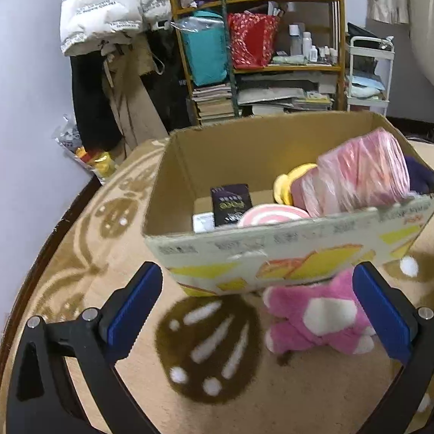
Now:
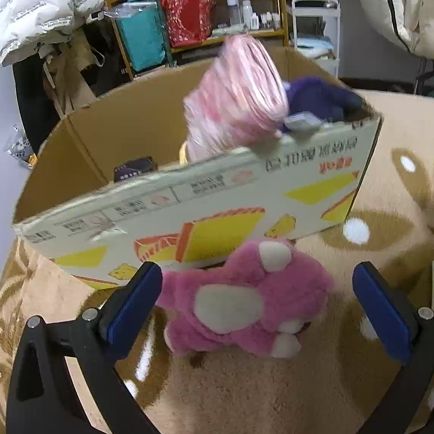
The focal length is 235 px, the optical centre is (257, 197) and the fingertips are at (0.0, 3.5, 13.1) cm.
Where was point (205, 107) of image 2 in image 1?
[346, 171]
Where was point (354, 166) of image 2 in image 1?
[422, 221]
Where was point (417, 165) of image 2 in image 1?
out of view
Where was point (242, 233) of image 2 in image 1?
[339, 261]
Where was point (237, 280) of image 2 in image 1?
[342, 295]
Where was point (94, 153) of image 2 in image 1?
[191, 170]
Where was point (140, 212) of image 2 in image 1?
[290, 241]
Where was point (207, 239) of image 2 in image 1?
[314, 264]
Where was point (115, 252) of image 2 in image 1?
[241, 268]
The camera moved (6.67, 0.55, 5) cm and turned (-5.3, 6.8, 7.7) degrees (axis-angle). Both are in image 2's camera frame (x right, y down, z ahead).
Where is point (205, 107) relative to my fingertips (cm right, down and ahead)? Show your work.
Match in image 1: (346, 171)
Lens distortion: too large to triangulate
Depth: about 11.2 cm
Right of the camera: about -2.7 cm
Down from the camera: about -4.6 cm
Offset = (right, down, depth) - fingertips = (-2.7, -4.6, 11.2) - (0.0, 3.5, 13.1) = (-2.7, -8.1, -1.9) cm
Between the fingers? no
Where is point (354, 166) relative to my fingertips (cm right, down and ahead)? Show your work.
Match in image 1: (422, 221)
Lens distortion: too large to triangulate
Depth: about 14.3 cm
Right of the camera: about 6.3 cm
Down from the camera: about -2.0 cm
Offset = (right, down, depth) - fingertips = (6.3, -2.0, 14.3) - (0.0, 3.5, 13.1) = (6.3, -5.5, 1.2) cm
Between the fingers? no
